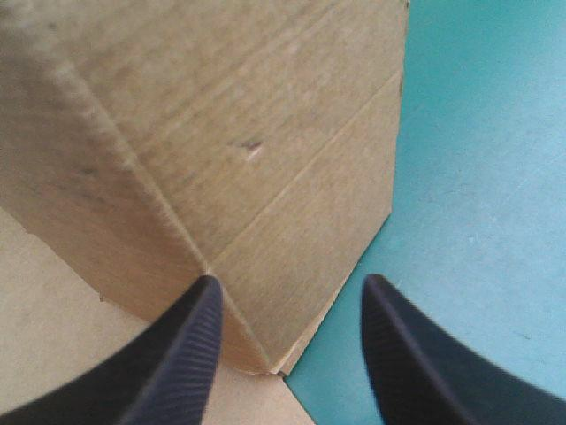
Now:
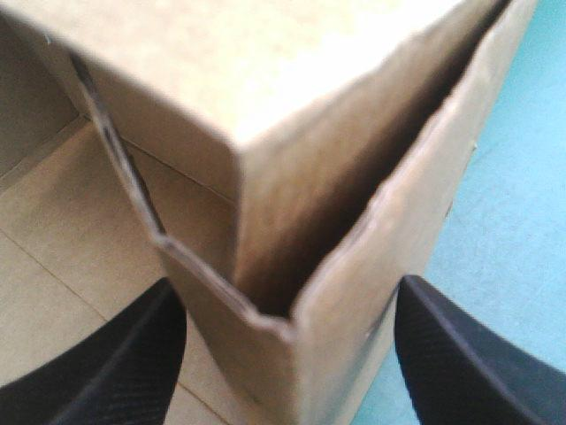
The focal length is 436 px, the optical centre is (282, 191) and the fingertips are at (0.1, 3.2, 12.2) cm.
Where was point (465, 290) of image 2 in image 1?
[443, 193]
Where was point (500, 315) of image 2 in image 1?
[479, 214]
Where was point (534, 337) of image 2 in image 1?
[512, 231]
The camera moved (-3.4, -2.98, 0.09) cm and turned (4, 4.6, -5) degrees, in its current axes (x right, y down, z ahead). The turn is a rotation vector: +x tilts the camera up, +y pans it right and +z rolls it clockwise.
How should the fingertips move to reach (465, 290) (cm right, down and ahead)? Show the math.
In image 1: (443, 193)
Lens distortion: small
With the camera's turn undone = (443, 193) rotated by (-4, -4.6, 5) degrees = (403, 235)
Disparity in x = 403 - 465 = -62 px
Pixels from centre = 403 - 282 = 121 px
Depth = (focal length * move right - pixels from centre * move ahead) / disparity = (436 * (-3.4) - 121 * 0.09) / (-62) = (-1482.4 - 10.89) / (-62) = -1493.29 / (-62) = 24.1 cm
Right of the camera = (x - centre x) * depth / focal length = (465 - 282) * 24.1 / 436 = 10.1 cm
Down from the camera = (y - centre y) * depth / focal length = (290 - 191) * 24.1 / 436 = 5.5 cm
From the fingertips = (right, down, depth) - fingertips = (10.1, 5.5, 24.1) - (0.1, 3.2, 12.2) = (10.0, 2.3, 11.9) cm
Between the fingers? no
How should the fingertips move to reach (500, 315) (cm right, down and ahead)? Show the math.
In image 1: (479, 214)
Lens distortion: small
With the camera's turn undone = (479, 214) rotated by (-4, -4.6, 5) degrees = (436, 259)
Disparity in x = 436 - 500 = -64 px
Pixels from centre = 436 - 282 = 154 px
Depth = (focal length * move right - pixels from centre * move ahead) / disparity = (436 * (-3.4) - 154 * 0.09) / (-64) = (-1482.4 - 13.86) / (-64) = -1496.26 / (-64) = 23.4 cm
Right of the camera = (x - centre x) * depth / focal length = (500 - 282) * 23.4 / 436 = 11.7 cm
Down from the camera = (y - centre y) * depth / focal length = (315 - 191) * 23.4 / 436 = 6.7 cm
From the fingertips = (right, down, depth) - fingertips = (11.7, 6.7, 23.4) - (0.1, 3.2, 12.2) = (11.6, 3.5, 11.2) cm
Between the fingers? no
